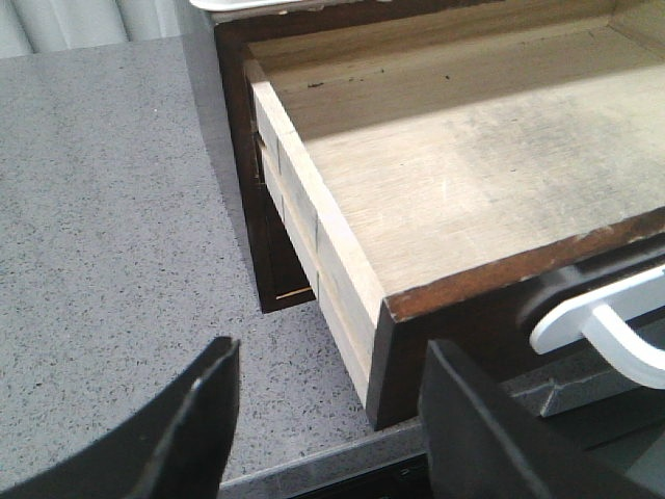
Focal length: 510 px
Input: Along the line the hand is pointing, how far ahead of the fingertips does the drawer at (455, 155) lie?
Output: That'd be 20.2 cm.
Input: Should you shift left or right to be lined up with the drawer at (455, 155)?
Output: Right.
